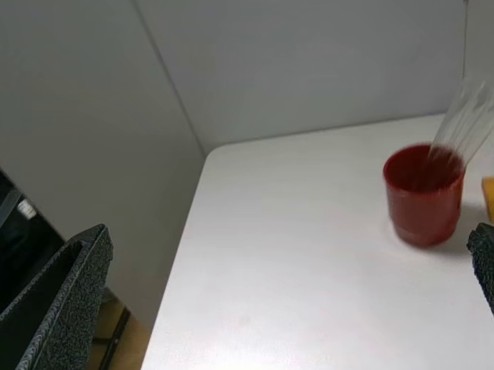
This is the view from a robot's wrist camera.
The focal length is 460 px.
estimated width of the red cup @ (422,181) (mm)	72
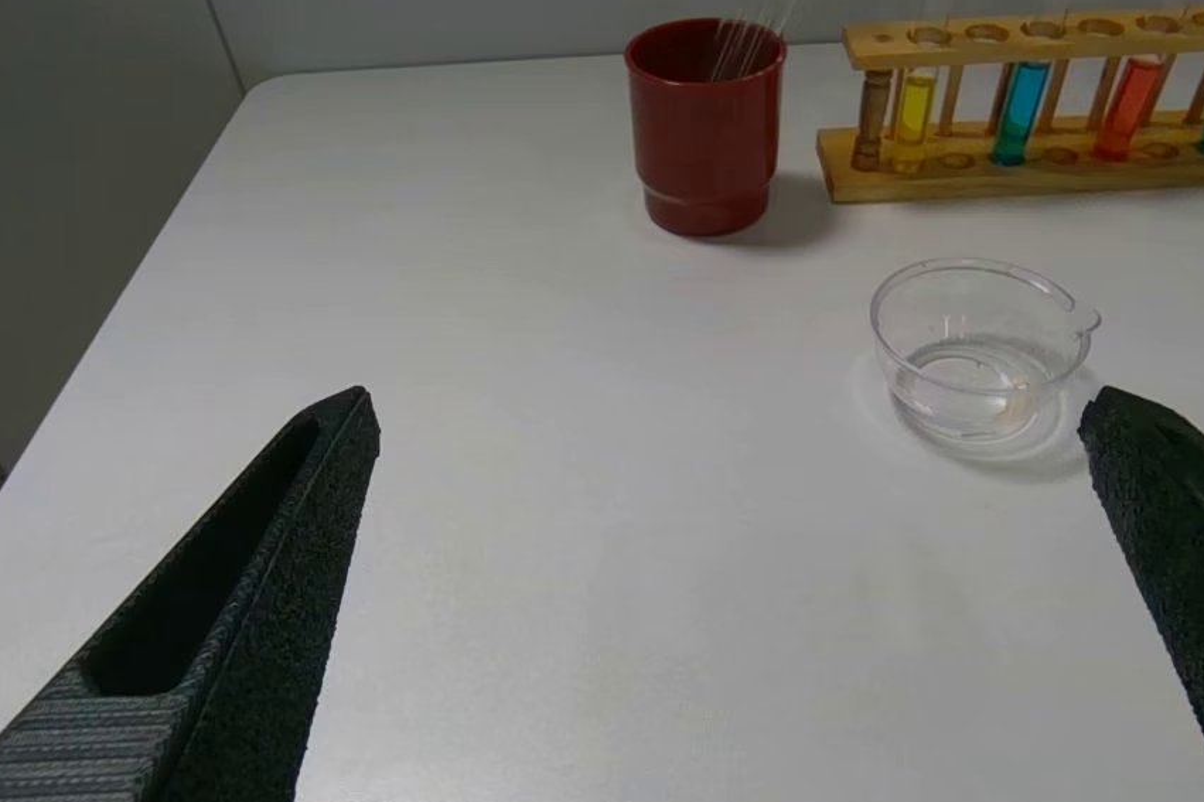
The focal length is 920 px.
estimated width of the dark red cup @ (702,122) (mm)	73
